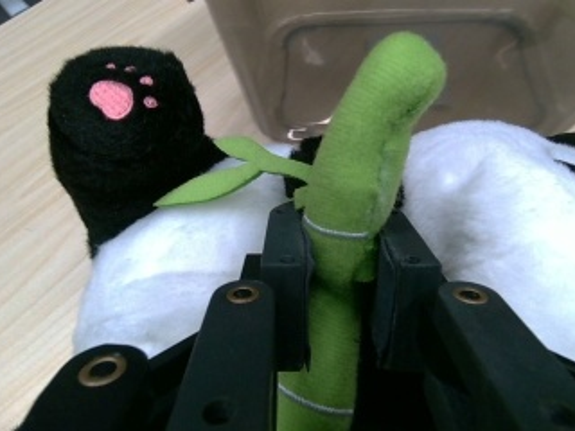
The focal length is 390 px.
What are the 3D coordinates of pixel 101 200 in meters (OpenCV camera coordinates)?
(-0.047, -0.004, 0.101)

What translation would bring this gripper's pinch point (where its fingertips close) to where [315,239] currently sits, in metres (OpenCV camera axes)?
(-0.007, -0.002, -0.025)

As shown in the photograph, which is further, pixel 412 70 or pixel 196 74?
pixel 196 74

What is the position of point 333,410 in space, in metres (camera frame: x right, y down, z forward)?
(0.011, 0.046, 0.092)

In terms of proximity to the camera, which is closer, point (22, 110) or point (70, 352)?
point (70, 352)

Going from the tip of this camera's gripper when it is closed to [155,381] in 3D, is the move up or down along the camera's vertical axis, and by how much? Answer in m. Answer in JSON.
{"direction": "down", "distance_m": 0.019}

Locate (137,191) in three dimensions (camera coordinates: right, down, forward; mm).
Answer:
(-38, -6, 102)

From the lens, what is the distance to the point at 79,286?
225mm

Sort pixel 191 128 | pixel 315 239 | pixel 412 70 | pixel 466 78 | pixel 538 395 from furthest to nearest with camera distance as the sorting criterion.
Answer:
pixel 466 78 → pixel 191 128 → pixel 315 239 → pixel 412 70 → pixel 538 395

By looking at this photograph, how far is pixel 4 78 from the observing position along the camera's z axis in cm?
31.4

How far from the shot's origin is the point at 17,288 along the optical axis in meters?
0.229

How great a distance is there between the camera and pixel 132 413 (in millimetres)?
53

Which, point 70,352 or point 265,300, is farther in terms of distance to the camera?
point 70,352

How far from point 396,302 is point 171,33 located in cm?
31.4

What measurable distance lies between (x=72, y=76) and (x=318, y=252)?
0.072 meters

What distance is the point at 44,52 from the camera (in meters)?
0.323

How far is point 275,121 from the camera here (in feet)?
0.863

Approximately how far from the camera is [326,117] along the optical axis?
0.854 feet

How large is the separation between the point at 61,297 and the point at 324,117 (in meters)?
0.192

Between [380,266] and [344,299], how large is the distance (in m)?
0.013

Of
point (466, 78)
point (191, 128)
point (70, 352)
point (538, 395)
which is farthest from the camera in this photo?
point (466, 78)

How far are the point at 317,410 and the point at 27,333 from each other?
19.3 centimetres

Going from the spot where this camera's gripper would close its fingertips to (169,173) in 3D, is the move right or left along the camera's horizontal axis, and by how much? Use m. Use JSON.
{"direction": "left", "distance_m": 0.045}

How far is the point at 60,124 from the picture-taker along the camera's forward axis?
3.68 inches

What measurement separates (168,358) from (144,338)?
0.84 inches

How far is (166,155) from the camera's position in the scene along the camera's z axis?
0.101 meters

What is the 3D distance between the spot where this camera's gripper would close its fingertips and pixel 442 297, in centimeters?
4.8
